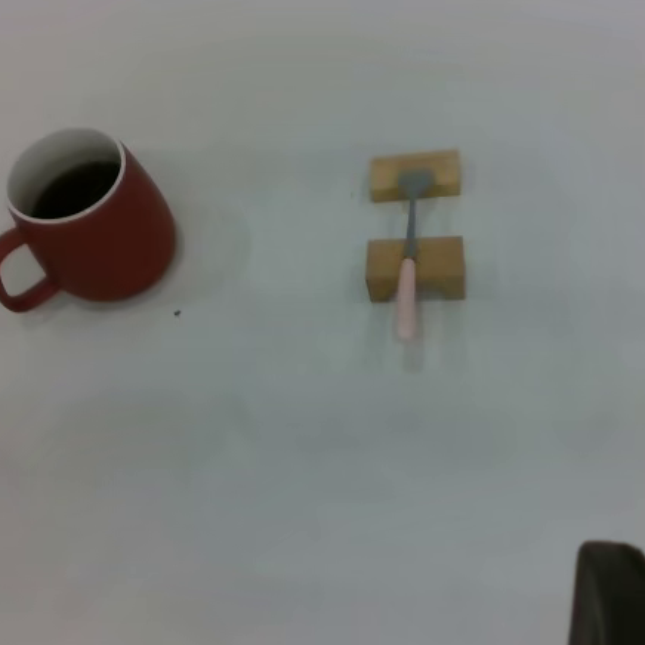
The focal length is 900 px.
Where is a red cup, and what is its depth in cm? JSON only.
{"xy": [102, 253], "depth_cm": 56.4}
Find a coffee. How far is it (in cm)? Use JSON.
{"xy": [86, 184], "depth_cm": 60.5}
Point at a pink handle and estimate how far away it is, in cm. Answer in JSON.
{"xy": [407, 269], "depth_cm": 54.6}
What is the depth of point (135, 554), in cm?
51.8
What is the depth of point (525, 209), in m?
0.60
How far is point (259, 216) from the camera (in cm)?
62.9
